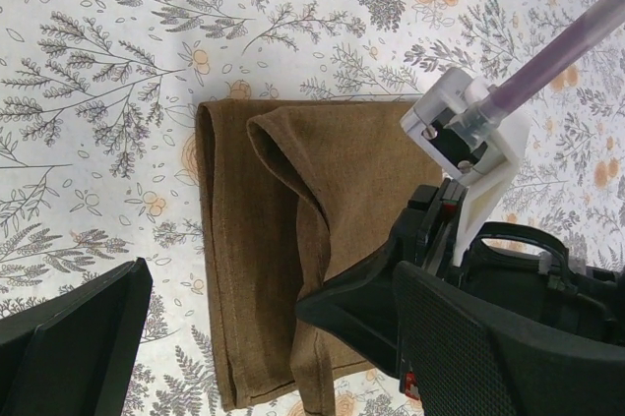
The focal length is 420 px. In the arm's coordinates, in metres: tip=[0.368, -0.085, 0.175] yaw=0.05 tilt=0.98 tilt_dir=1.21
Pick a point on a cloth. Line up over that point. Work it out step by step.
Cloth: at (326, 208)
Going straight down, the gripper lands at: (149, 238)
Gap right in the picture ≈ 0.087 m
Gap up in the picture ≈ 0.021 m
Picture right, in the arm's axes = (cos(yaw), sin(yaw)) = (cos(0.05), sin(0.05)) = (0.999, 0.050)
Picture up, in the arm's axes = (-sin(yaw), cos(yaw)) = (-0.050, 0.999)
Move = gap right · picture right + gap up · picture up = 0.087 · (0.999, 0.050) + 0.021 · (-0.050, 0.999) = (0.086, 0.025) m
Target = tip + move = (0.368, -0.085) + (0.086, 0.025) = (0.454, -0.060) m
Distance to move = √(0.086² + 0.025²) = 0.090 m
Lined up already (within 0.02 m)? 0.090 ≥ 0.02, so no
